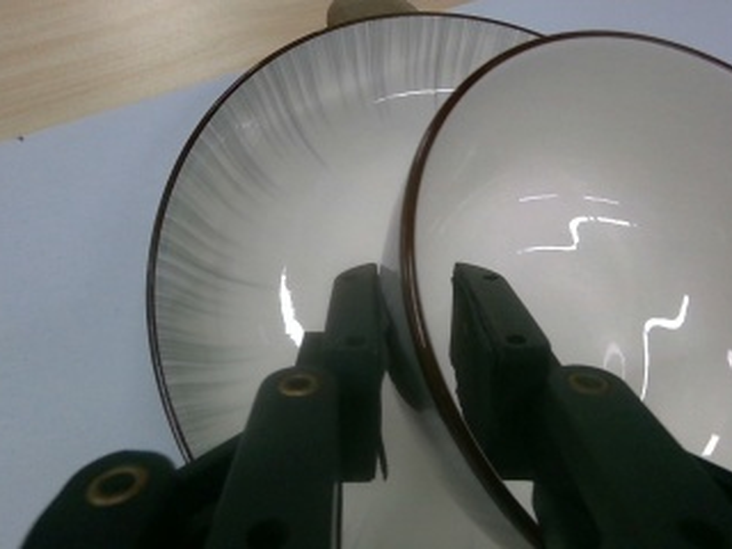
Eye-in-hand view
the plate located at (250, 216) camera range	13.7 centimeters
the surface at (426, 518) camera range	12.3 centimeters
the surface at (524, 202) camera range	13.6 centimeters
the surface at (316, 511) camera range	4.8 centimeters
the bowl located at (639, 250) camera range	13.8 centimeters
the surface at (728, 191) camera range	12.0 centimeters
